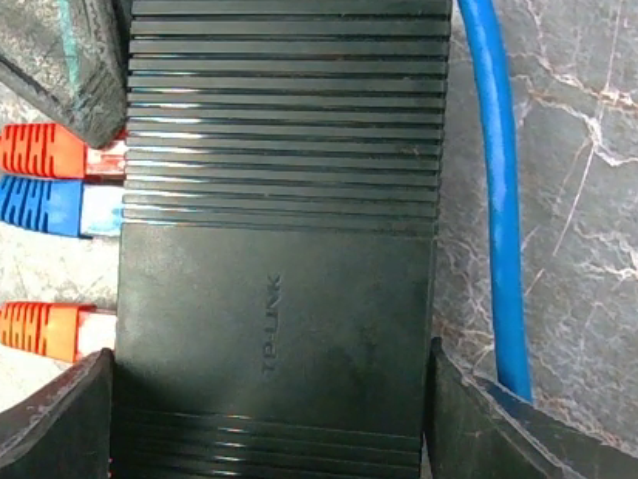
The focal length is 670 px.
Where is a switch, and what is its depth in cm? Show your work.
Location: (277, 190)
Edges: (119, 305), (430, 322)
Size in the image = √((430 − 119)² + (322 − 305)²) = 311 px
Actual size ≈ 6.3 cm
Distance from the camera = focal length × actual size / size in the image = 670 × 6.3 / 311 = 13.6 cm
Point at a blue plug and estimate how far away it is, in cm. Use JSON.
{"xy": [40, 203], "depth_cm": 15.3}
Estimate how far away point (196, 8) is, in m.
0.134
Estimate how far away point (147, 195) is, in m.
0.137
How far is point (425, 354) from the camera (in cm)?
13.1
